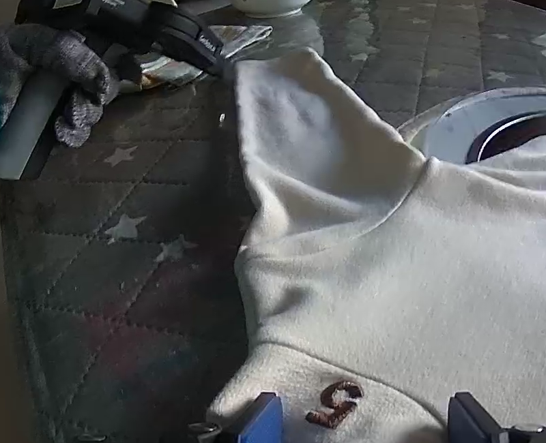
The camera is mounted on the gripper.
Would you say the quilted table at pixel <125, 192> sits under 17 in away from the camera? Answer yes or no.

Yes

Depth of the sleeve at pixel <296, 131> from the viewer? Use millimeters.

I'd estimate 312 mm.

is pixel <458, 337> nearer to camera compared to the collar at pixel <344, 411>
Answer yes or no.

No

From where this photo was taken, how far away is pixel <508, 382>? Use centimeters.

It's about 15.8 cm away.

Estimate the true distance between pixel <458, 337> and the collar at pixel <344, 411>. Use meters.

Somewhere around 0.057 m.

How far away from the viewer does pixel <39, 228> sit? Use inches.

It's 11.7 in away.

